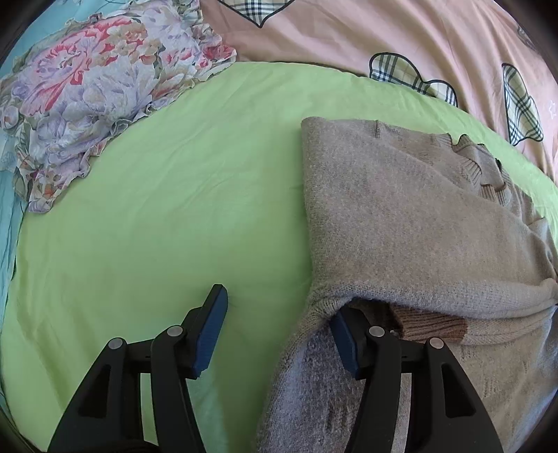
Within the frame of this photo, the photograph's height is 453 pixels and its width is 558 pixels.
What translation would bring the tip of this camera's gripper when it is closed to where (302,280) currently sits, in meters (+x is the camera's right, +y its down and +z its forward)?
(0.018, -0.004, 0.010)

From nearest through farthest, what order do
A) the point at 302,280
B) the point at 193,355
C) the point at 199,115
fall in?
1. the point at 193,355
2. the point at 302,280
3. the point at 199,115

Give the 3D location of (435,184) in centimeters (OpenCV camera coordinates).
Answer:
(14.0, -4.3, 14.7)

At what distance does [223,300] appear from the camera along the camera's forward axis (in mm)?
114

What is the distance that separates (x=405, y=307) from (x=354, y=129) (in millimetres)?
180

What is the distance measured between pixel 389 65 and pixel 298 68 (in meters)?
0.18

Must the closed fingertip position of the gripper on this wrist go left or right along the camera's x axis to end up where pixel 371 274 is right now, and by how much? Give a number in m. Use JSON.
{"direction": "right", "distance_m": 0.048}

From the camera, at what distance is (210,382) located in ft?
0.34

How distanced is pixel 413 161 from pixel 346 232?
11.5 cm

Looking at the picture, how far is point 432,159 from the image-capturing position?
18.0 centimetres

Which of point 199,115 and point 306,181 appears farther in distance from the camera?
point 199,115

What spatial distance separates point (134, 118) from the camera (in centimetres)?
25.3

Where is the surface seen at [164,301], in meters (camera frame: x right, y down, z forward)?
(-0.077, 0.047, 0.130)

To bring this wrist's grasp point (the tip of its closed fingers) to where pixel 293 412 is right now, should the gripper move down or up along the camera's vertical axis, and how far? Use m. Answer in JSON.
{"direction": "down", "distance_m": 0.061}

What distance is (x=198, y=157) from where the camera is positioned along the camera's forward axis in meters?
0.20

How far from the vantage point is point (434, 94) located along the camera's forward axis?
0.28 m

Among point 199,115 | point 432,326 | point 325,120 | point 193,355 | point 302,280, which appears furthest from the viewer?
point 199,115

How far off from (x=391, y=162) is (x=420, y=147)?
3.15 inches

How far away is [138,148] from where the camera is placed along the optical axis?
0.22 m

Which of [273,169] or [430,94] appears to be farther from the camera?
[430,94]

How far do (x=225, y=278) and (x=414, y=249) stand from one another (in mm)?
123

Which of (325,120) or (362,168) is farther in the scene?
(325,120)

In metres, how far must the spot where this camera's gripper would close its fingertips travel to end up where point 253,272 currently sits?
0.02

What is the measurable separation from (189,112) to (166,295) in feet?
0.82

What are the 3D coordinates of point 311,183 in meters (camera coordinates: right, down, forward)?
(0.026, -0.036, 0.150)

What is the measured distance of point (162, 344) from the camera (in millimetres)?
66

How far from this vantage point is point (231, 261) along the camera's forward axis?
0.15m
